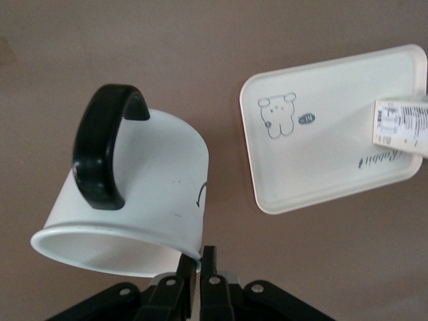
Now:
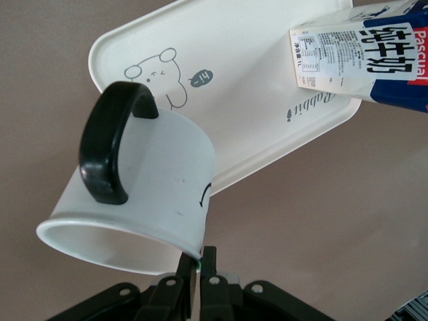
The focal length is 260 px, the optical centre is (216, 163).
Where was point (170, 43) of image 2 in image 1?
[294, 90]
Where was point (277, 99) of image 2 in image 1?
[355, 148]
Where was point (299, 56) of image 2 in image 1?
[379, 120]
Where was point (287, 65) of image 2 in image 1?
[368, 124]
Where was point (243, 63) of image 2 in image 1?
[338, 115]
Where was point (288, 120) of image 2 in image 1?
[359, 166]
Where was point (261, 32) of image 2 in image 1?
[356, 97]
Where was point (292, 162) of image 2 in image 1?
[354, 203]
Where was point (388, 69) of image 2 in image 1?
out of view
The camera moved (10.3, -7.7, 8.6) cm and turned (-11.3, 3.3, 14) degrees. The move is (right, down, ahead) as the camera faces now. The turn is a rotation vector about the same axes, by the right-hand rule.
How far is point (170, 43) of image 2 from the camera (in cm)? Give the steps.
Match in image 1: (294, 90)
Lens distortion: small
With the camera's turn undone = (294, 90) rotated by (11.3, -3.3, -14) degrees = (256, 16)
Parallax in x = 256 − 170 = 86 px
Pixels from centre = 256 − 216 = 40 px
Depth = (focal length × move right − pixels from centre × move ahead) / parallax = (260 × 10.3 − 40 × 8.6) / 86 = (2678 − 344) / 86 = 2334 / 86 = 27.1 cm
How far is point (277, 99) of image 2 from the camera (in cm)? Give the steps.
Match in image 1: (355, 148)
Lens distortion: small
With the camera's turn undone = (355, 148) rotated by (11.3, -3.3, -14) degrees = (328, 64)
Parallax in x = 328 − 277 = 51 px
Pixels from centre = 328 − 216 = 112 px
Depth = (focal length × move right − pixels from centre × move ahead) / parallax = (260 × 10.3 − 112 × 8.6) / 51 = (2678 − 963.2) / 51 = 1714.8 / 51 = 33.6 cm
